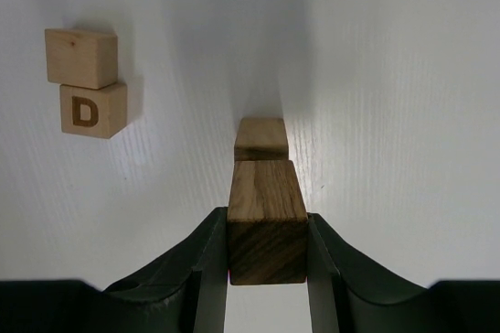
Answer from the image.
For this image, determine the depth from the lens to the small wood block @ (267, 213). Approximately 0.131 m.
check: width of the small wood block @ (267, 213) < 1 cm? Nope.
